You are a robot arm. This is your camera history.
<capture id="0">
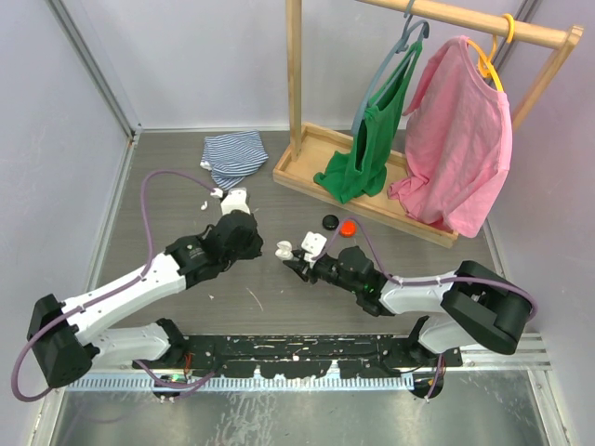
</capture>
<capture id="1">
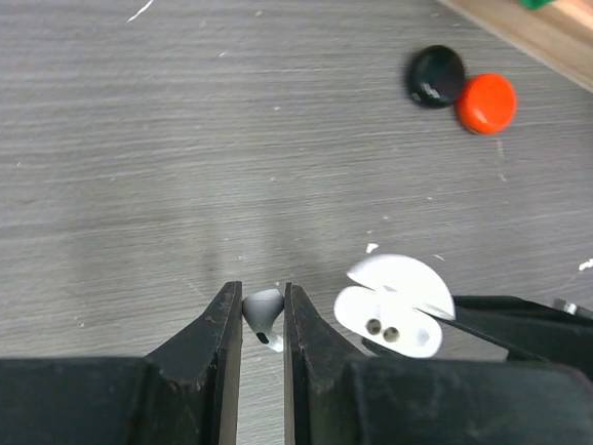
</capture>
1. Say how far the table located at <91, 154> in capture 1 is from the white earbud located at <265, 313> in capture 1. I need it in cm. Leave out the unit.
18.8
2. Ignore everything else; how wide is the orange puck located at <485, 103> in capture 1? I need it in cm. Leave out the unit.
5.1
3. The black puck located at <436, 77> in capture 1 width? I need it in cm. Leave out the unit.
4.8
